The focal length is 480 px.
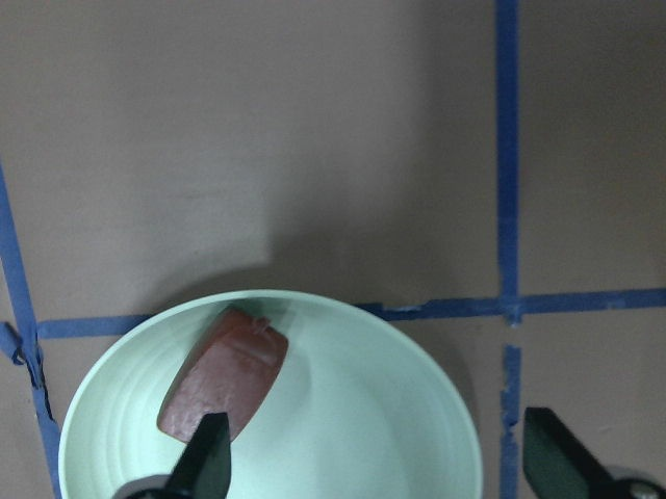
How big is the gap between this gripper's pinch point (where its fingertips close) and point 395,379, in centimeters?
7.7

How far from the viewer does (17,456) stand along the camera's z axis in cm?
25.5

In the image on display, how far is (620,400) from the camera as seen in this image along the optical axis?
24.9 centimetres

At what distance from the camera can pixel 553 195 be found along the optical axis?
0.226 metres

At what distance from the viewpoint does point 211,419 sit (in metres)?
0.140

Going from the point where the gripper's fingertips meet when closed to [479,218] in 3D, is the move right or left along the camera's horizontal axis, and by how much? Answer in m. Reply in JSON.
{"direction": "right", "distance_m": 0.055}

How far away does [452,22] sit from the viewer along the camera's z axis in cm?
21.0

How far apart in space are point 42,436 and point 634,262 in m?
0.313

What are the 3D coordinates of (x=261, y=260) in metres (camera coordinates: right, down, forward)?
(-0.036, 0.004, 0.232)

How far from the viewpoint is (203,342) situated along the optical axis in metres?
0.207

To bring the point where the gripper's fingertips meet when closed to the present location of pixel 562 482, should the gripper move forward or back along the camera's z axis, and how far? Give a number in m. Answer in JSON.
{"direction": "back", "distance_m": 0.041}

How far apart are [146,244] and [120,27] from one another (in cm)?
9.7

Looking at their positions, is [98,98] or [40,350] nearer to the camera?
[98,98]

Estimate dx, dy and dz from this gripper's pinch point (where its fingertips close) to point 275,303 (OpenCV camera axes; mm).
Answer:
(-40, -34, 60)

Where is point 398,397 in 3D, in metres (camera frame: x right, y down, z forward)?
(0.031, 0.072, 0.239)

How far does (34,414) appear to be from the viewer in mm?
250

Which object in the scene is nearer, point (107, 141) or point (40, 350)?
point (107, 141)

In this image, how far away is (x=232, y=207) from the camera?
0.744 feet

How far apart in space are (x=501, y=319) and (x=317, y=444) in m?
0.113

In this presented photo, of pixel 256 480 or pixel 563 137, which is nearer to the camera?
pixel 563 137

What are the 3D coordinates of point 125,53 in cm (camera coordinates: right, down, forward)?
(-9.3, -8.7, 21.2)

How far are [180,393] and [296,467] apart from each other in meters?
0.087

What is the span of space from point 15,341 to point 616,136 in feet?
1.002

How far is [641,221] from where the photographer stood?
0.751 feet

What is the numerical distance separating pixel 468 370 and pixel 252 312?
0.113 meters
